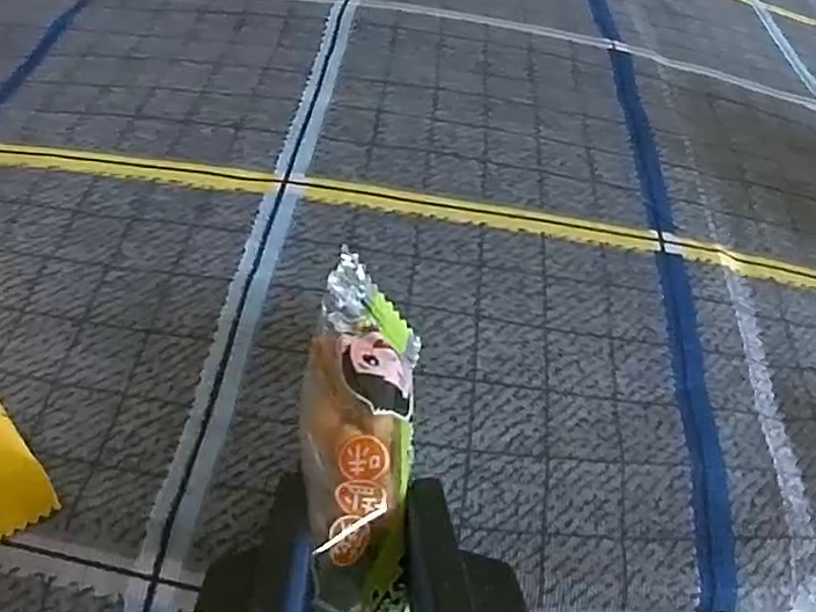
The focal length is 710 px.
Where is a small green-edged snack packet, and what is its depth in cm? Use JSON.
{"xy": [359, 366], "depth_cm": 12.5}
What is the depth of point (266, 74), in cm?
22.0
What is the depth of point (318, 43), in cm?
23.4
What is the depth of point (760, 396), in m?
0.151
